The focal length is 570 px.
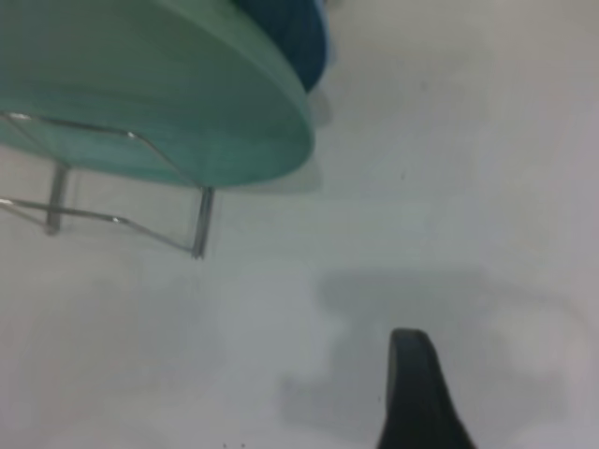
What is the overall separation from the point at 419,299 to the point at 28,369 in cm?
22.3

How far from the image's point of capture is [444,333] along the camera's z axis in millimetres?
325

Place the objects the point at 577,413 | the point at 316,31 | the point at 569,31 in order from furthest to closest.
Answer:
1. the point at 569,31
2. the point at 577,413
3. the point at 316,31

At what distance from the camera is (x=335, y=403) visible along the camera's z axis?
319mm

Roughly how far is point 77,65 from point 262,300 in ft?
0.564

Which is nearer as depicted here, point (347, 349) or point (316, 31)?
point (316, 31)

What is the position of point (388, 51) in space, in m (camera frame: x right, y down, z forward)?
(0.058, -0.110, 0.355)

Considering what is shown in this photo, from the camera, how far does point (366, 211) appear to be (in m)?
0.337

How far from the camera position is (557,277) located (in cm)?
33.1

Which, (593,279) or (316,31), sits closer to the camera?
(316,31)

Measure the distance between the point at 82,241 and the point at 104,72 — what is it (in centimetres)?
15.6

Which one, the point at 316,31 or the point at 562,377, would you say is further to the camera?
the point at 562,377

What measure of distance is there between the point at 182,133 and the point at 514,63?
22.1cm

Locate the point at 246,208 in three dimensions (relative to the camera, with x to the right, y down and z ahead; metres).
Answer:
(-0.028, -0.013, 0.336)

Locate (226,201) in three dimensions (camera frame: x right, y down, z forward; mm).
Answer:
(-40, -16, 337)

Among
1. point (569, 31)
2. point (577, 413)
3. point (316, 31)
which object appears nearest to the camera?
point (316, 31)

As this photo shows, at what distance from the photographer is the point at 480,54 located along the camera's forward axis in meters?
0.355

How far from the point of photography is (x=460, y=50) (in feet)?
1.165

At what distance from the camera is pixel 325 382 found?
320 mm

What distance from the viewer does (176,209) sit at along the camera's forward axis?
0.335m

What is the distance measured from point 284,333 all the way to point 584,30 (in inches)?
10.39

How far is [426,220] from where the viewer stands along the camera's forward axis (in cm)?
33.6

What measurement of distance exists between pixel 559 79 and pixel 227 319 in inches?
9.75
